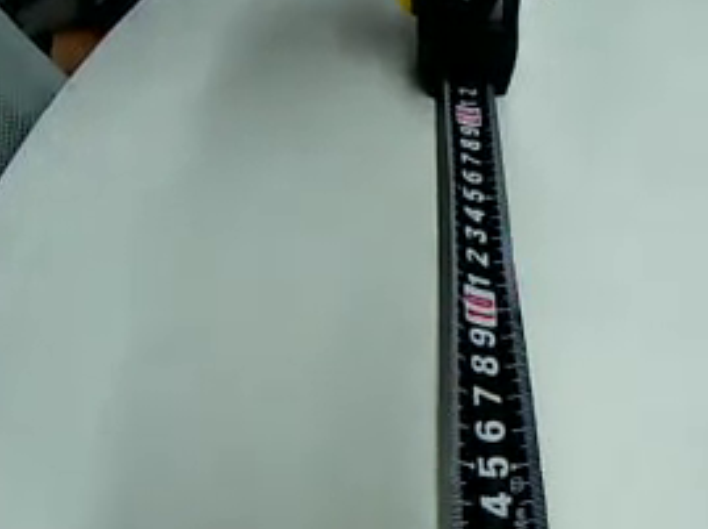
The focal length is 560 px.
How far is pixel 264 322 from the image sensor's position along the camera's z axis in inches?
7.23

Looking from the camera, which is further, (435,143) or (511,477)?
(435,143)

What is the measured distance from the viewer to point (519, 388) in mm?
143

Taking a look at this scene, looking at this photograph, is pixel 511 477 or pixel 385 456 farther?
pixel 385 456

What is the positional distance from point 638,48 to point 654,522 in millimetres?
261

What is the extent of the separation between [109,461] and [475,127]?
0.181 m

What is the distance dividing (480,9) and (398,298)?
0.424 feet

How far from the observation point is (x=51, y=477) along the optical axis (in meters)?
0.163

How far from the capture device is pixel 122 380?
181 mm

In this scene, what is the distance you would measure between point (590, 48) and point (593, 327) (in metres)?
0.189

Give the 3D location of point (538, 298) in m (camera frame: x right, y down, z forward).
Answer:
(0.058, 0.010, 0.170)

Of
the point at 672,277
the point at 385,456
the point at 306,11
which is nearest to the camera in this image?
the point at 385,456

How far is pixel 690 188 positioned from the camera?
0.639 ft

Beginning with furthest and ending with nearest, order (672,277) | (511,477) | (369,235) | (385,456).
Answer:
(369,235) > (672,277) > (385,456) > (511,477)

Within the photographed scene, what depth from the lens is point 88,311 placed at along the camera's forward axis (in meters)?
0.205

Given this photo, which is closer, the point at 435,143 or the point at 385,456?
the point at 385,456

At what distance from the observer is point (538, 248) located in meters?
0.184

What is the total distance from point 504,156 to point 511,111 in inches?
1.32

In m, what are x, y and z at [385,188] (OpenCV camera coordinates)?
(0.011, -0.029, 0.215)

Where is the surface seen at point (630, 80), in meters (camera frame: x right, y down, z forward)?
(0.131, -0.100, 0.250)

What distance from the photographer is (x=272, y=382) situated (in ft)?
0.553

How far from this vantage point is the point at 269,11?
358 millimetres

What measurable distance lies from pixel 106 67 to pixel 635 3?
36.3 centimetres
